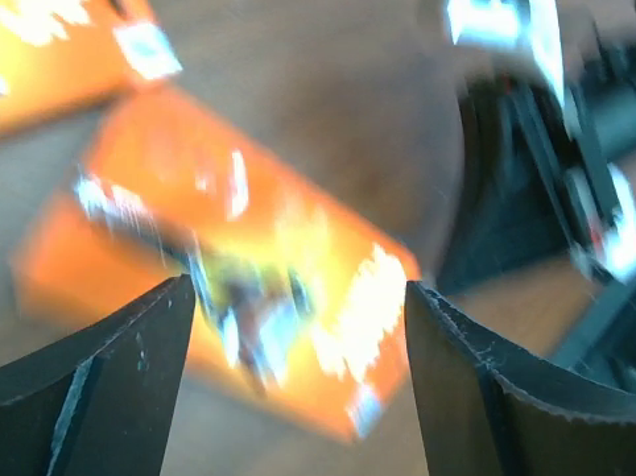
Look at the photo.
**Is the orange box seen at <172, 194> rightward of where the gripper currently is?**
Nope

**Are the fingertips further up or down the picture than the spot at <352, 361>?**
Up

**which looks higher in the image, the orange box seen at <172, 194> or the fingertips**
The orange box seen at <172, 194>

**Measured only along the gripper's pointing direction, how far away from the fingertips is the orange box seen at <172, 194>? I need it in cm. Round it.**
About 7 cm

